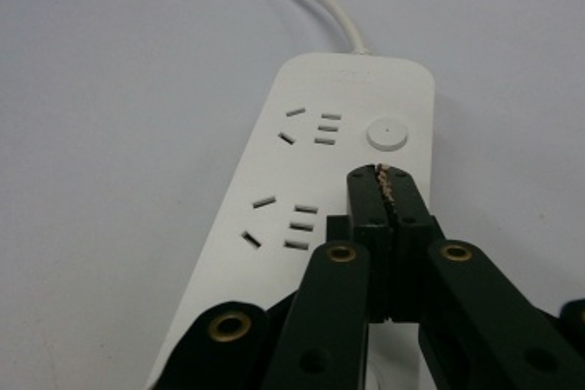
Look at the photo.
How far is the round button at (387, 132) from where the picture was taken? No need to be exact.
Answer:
roughly 0.13 m
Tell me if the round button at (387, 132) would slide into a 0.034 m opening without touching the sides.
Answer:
yes
